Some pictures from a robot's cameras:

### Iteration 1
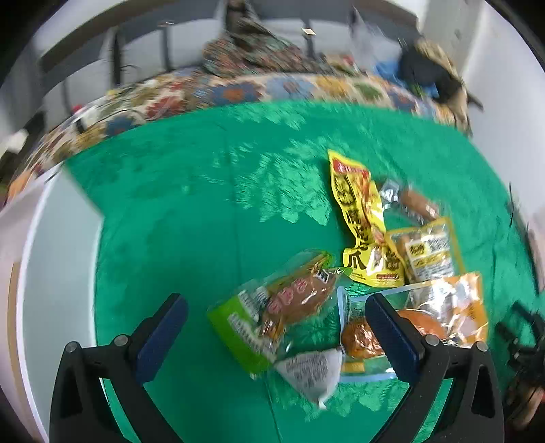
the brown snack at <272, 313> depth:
15 cm
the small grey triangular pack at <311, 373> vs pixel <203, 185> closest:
the small grey triangular pack at <311, 373>

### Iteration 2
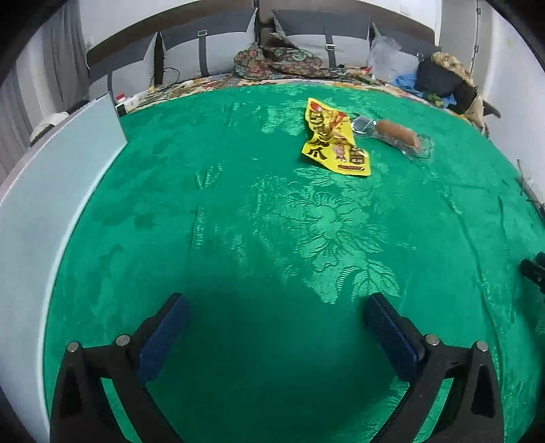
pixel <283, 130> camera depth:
23 cm
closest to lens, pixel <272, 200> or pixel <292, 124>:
pixel <272, 200>

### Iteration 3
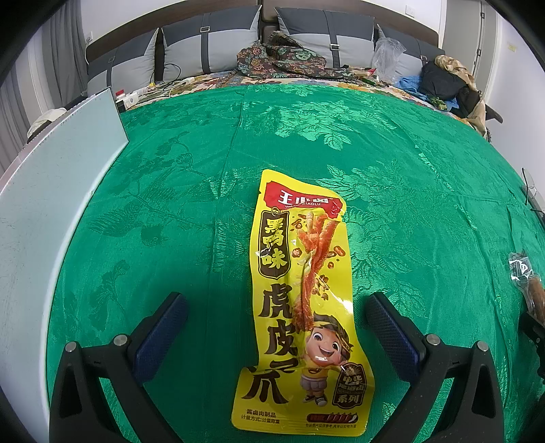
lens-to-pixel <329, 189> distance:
16 cm
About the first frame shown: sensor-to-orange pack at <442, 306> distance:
14 cm

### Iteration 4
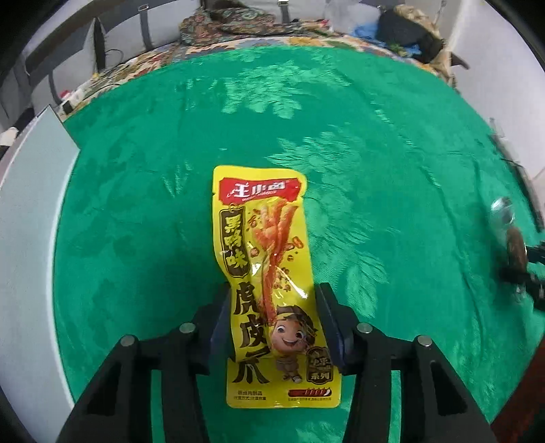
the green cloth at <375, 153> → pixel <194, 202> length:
17 cm
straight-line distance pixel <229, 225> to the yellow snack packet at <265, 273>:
4 cm
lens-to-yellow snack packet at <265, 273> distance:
10 cm
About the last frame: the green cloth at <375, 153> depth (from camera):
17 cm
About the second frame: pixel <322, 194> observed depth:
16 cm
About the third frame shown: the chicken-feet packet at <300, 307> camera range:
10 cm
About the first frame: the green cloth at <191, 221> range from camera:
20 cm
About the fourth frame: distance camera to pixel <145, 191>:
15 cm
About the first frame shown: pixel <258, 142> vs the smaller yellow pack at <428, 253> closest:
the smaller yellow pack at <428, 253>
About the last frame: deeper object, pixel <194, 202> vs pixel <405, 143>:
pixel <405, 143>
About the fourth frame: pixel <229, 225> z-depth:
12 cm
